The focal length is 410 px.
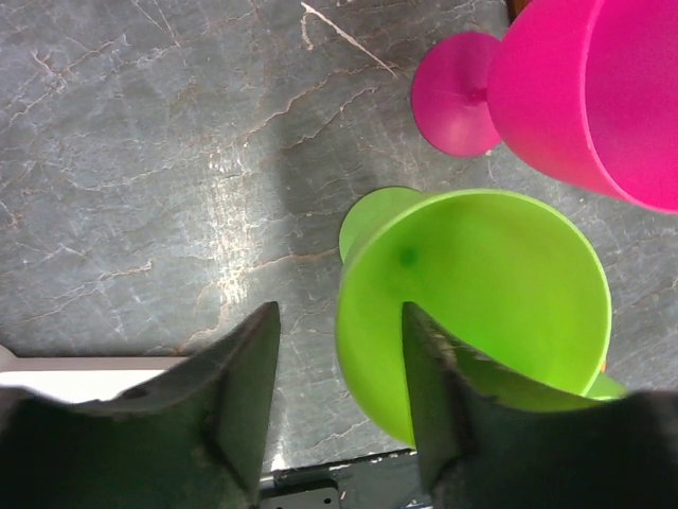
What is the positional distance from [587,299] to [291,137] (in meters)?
0.190

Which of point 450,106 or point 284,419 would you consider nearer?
point 450,106

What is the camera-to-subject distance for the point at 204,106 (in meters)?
0.245

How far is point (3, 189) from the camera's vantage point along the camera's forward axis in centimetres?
24.4

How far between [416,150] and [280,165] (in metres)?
0.089

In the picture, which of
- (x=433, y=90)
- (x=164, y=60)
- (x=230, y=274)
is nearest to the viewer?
(x=164, y=60)

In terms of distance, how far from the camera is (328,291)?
11.54 inches

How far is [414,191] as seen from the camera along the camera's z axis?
0.279m

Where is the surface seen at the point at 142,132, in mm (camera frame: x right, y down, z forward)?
(-121, -73, 245)

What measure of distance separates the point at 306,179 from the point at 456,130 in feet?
0.334

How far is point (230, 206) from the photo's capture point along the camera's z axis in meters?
0.265

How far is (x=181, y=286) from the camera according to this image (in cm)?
27.7

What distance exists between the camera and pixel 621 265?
32.1 cm

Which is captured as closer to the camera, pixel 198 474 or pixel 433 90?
pixel 198 474

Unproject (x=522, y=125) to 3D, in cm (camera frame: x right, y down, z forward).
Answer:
(6.2, -4.5, 14.5)

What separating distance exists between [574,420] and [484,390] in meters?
0.031

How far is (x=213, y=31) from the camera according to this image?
23.4 centimetres
